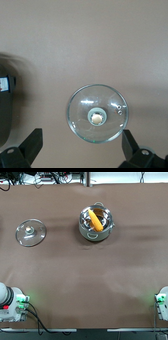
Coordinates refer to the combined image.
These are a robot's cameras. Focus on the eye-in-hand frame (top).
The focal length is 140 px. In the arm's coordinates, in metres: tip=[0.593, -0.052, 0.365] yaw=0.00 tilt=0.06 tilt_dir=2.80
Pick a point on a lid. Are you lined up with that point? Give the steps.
Lid: at (97, 113)
Spot straight below the gripper: (94, 94)
Offset right in the image: about 0.012 m
Offset up in the image: about -0.061 m
Image right, in the arm's axes = (cos(yaw), sin(yaw)) = (cos(0.00), sin(0.00)) = (1.000, 0.000)
Image up, in the arm's axes = (-sin(yaw), cos(yaw)) = (0.000, 1.000)
Move = offset right * image right + offset up * image up = 0.012 * (1.000, 0.000) + (-0.061) * (0.000, 1.000) = (0.012, -0.061) m
New position = tip + move = (0.593, -0.052) + (0.012, -0.061) = (0.605, -0.113) m
Distance to move = sqrt(0.012^2 + (-0.061)^2) = 0.062 m
Lined up (within 0.02 m)? 0.062 >= 0.02, so no
